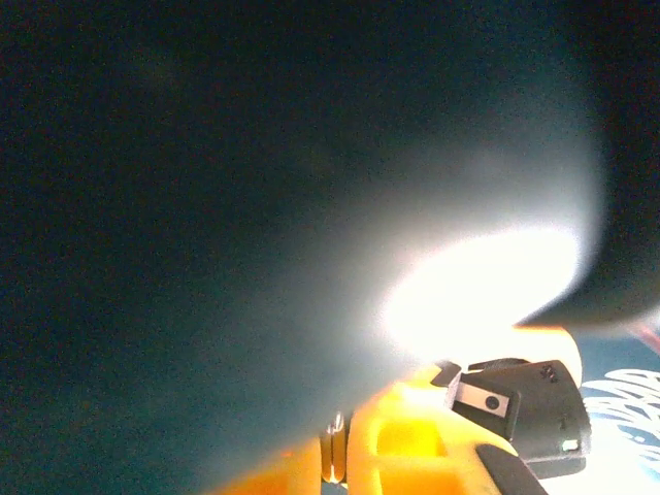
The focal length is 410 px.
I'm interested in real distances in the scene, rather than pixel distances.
direct distance pixel (569, 416)–pixel (625, 459) = 60.6 cm
farther target (pixel (618, 364), pixel (569, 416)) = Pixel (618, 364)
pixel (546, 429) camera depth = 23.1 cm
shallower of pixel (375, 438) and pixel (656, 355) = Pixel (375, 438)
viewer distance to pixel (625, 459) = 66.0 cm
